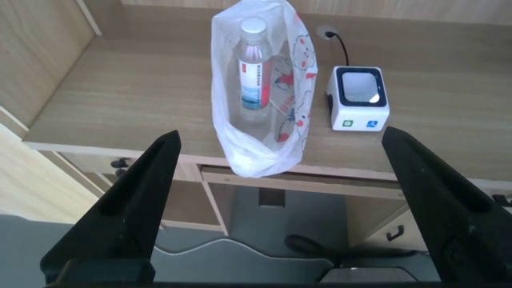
Could a parallel gripper set to 10 centimeters close around the bottle? Reply YES or NO.
YES

depth of the bottle
(Unit: centimetres) No need to be exact. Tell me briefly.
37 centimeters from the camera.

How far into the scene is the bag, counting from the camera (centimetres)? No need to be exact. Answer in a sentence.
The camera is 40 centimeters from the bag.

Let me check the distance from the bottle at (253, 49) to the bag at (262, 157). (Unit: centimetres) No need to be exact. Answer in a sentence.
I get 15 centimeters.

